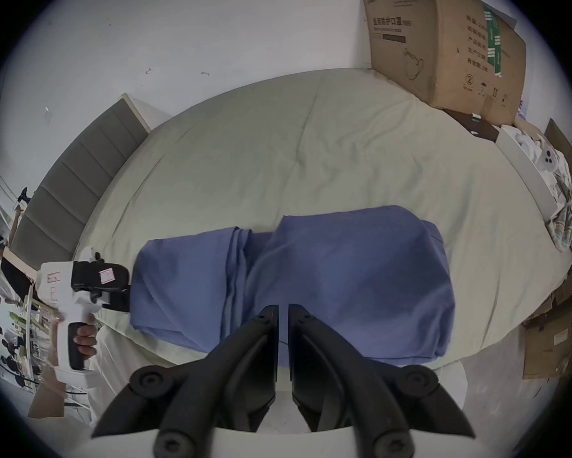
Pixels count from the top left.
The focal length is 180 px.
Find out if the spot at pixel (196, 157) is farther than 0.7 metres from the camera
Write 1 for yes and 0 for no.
0
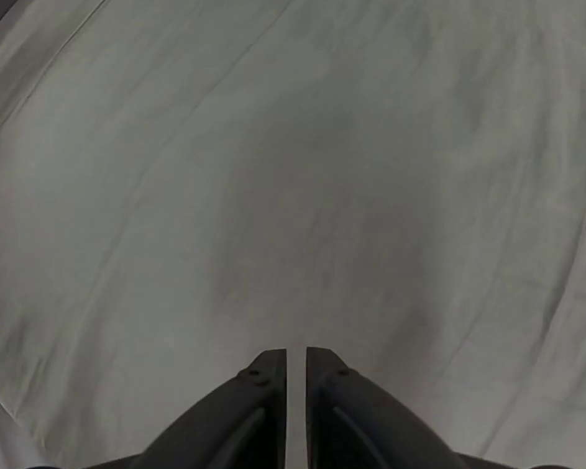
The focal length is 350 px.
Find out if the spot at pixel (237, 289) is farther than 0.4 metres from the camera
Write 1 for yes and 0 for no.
0
